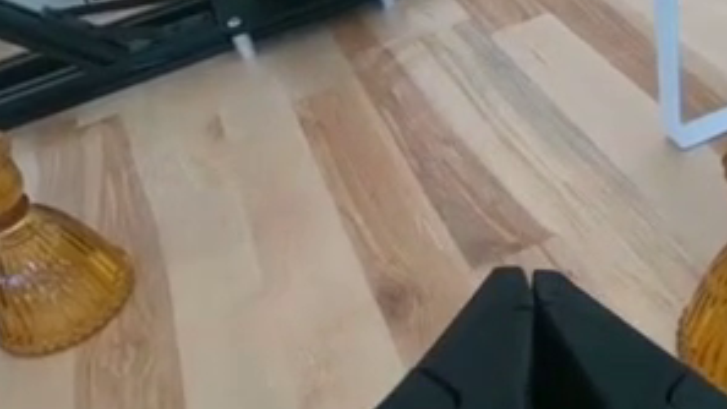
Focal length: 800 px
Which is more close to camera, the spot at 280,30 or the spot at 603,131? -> the spot at 603,131
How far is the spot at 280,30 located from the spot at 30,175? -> about 18.3 centimetres
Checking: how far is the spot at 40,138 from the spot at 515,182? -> about 32.2 centimetres
